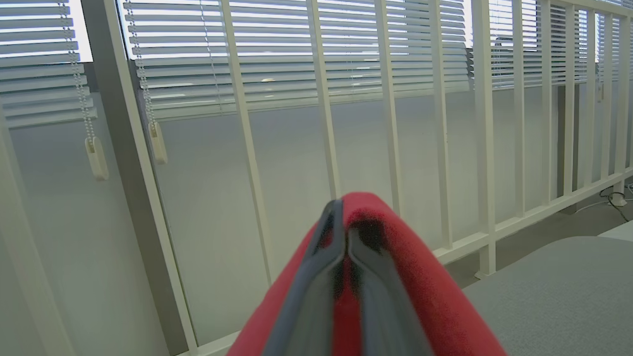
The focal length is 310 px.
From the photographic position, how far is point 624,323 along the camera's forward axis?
11.59 inches

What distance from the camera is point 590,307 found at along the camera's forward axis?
326mm

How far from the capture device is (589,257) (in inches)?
16.03

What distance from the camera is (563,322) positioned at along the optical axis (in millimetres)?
316

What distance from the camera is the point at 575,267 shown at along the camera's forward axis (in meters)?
0.395

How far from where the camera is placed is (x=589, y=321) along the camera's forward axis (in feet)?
1.012

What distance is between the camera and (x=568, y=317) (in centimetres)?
32.1
